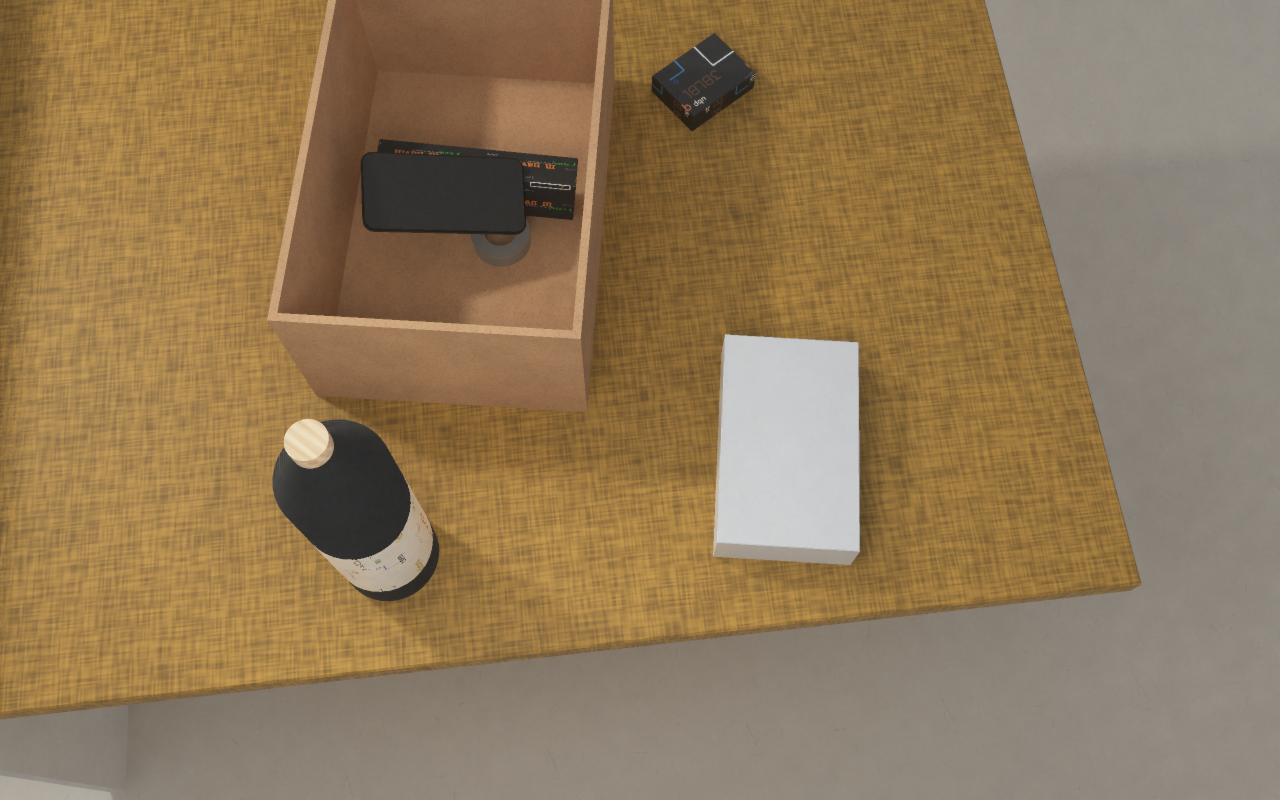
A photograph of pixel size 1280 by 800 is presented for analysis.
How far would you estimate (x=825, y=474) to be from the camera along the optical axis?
42.51 inches

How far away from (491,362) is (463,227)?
0.528 ft

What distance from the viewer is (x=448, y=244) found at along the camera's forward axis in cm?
121.6

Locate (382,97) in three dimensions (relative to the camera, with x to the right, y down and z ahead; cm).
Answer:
(-27.2, -32.0, 127.9)

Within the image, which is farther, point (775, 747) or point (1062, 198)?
point (1062, 198)

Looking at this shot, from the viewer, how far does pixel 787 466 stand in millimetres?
1082

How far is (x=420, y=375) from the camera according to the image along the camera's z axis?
1.09m

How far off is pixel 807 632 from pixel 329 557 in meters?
0.92

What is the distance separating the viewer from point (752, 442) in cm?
109.0

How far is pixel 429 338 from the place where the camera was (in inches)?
39.93

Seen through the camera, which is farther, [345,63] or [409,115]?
[409,115]

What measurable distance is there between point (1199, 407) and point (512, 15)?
1.24 meters

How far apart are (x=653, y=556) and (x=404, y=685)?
71.8 cm

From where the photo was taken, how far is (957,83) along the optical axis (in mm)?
1295

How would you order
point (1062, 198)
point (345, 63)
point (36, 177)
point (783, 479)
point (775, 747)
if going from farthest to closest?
point (1062, 198) → point (775, 747) → point (36, 177) → point (345, 63) → point (783, 479)

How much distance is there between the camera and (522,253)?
3.945 feet

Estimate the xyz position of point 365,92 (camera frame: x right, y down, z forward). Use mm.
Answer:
(-283, -317, 1245)

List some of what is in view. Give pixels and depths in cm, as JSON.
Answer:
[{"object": "phone", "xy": [442, 194], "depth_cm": 113.8}]
